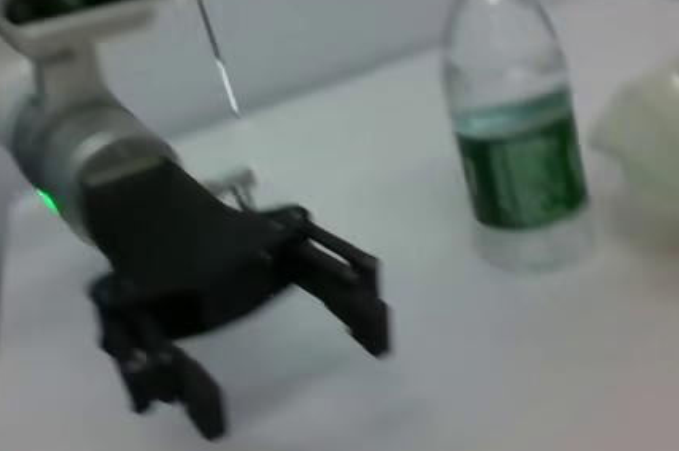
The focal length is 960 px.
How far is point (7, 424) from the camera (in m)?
0.508
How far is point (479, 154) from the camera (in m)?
0.472
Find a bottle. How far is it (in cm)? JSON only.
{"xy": [504, 65], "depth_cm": 45.5}
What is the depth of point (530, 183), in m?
0.468
